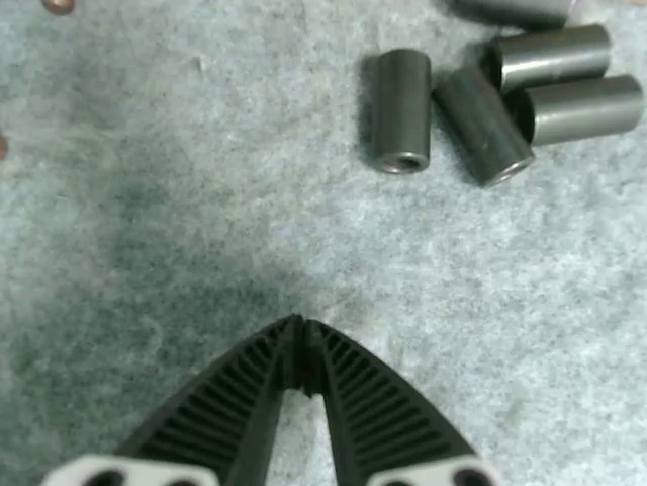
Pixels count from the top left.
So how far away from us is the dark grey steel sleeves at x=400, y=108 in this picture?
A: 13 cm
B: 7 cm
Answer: A
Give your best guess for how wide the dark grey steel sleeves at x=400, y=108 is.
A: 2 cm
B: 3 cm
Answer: A
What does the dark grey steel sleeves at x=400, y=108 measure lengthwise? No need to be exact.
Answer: 4 cm
